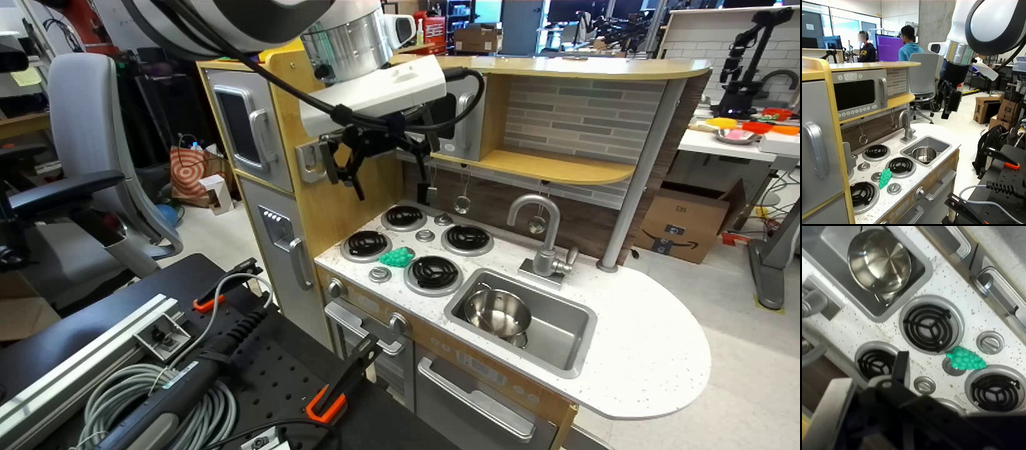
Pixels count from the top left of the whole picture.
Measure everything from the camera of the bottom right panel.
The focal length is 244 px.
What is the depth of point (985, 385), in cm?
53.0
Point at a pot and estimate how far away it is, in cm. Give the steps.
Pixel: (879, 260)
Edge pixels: (852, 240), (905, 284)
Size in the image = sqrt((905 - 852)^2 + (284 - 240)^2) = 69 px
Real size ≈ 12.7 cm
Distance from the camera = focal length * real size / size in the image = 244 * 12.7 / 69 = 44.9 cm
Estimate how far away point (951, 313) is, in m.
0.473
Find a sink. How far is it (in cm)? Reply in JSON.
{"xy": [830, 230], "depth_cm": 51.8}
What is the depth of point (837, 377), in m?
0.605
